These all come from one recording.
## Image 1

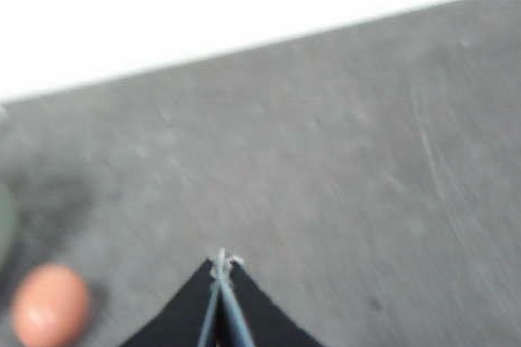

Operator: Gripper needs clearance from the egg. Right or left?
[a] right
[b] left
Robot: [a]
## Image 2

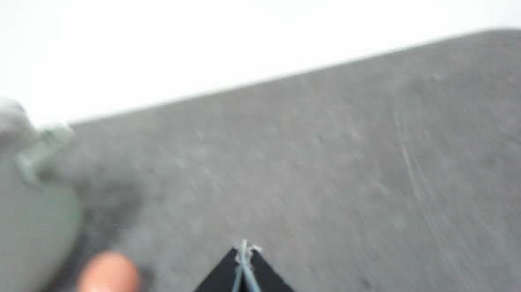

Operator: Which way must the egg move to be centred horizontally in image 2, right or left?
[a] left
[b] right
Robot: [b]
